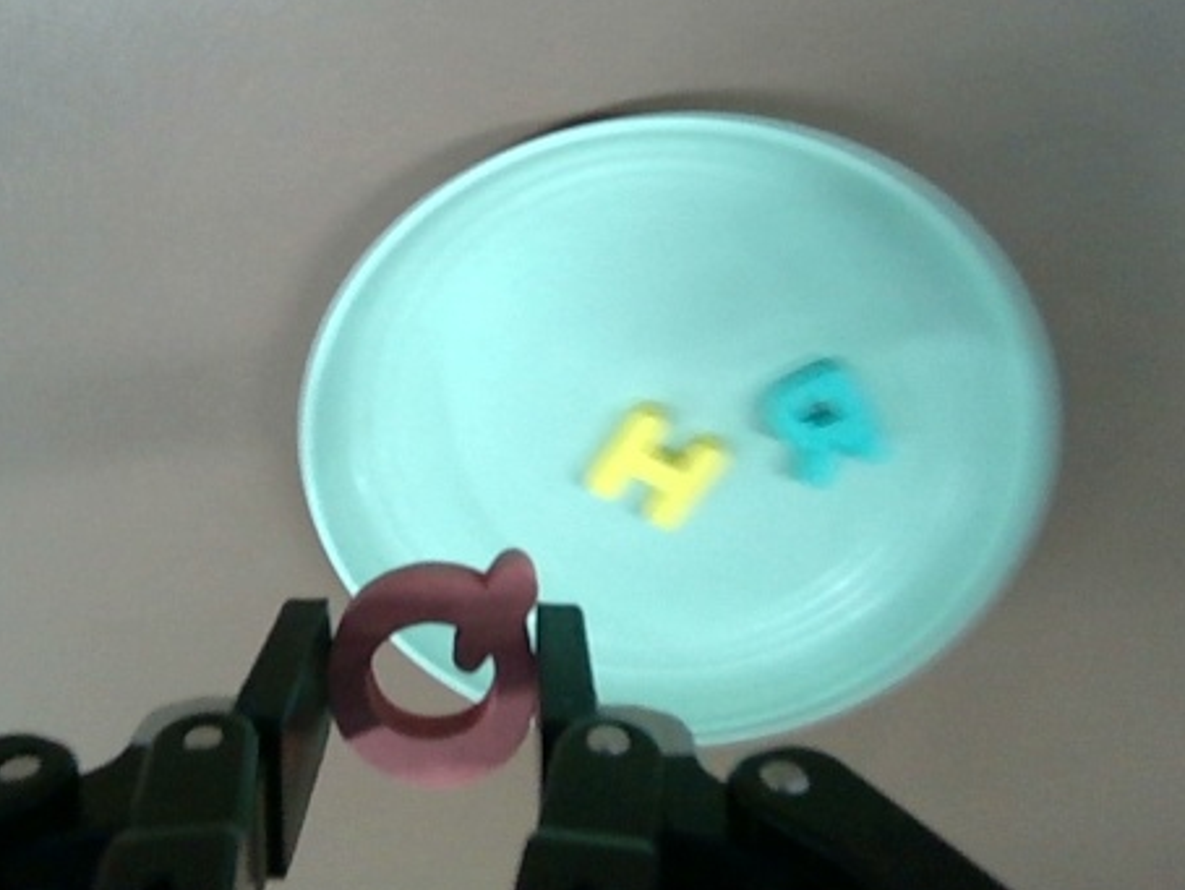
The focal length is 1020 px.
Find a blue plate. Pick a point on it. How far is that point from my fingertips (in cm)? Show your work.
Where the fingertips would meet: at (430, 691), depth ≈ 16.4 cm
Blue plate: at (703, 270), depth ≈ 27.3 cm
Ahead = object depth − fingertip depth = 27.3 − 16.4 = 10.9 cm
Right of the fingertips ≈ 6.7 cm
Down from the fingertips ≈ -7.3 cm
Distance = √(ahead² + right² + down²) = √(10.9² + 6.7² + (-7.3)²) = 14.7 cm
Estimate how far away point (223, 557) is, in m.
0.329
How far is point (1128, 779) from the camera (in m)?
0.343
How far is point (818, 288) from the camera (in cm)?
27.3
